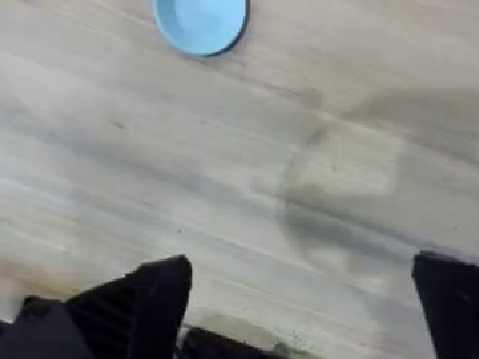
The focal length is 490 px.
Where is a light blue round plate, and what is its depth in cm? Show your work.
Position in the image: (202, 24)
Endpoints: (159, 27), (244, 27)
Apparent size = 244 − 159 = 85 px
Actual size ≈ 7.4 cm
Depth = focal length × actual size / apparent size = 490 × 7.4 / 85 = 42.7 cm
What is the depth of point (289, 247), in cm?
46.8
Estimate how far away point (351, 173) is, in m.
0.445
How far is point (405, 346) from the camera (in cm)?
48.4
